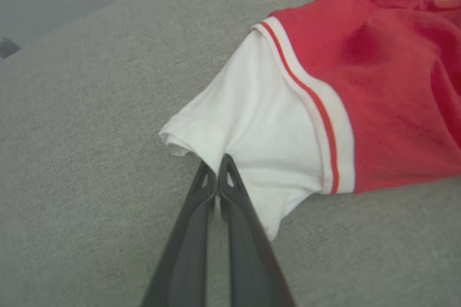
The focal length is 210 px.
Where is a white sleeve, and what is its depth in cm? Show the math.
Position in the image: (245, 120)
Opposite edges: (209, 85), (321, 189)
Apparent span = √((321 - 209)² + (189 - 85)²) = 153 px
True span ≈ 9.6 cm
Depth = focal length · true span / apparent span = 210 · 9.6 / 153 = 13.2 cm
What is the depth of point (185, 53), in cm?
17.6
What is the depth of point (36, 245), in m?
0.146
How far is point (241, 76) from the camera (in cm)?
13.6
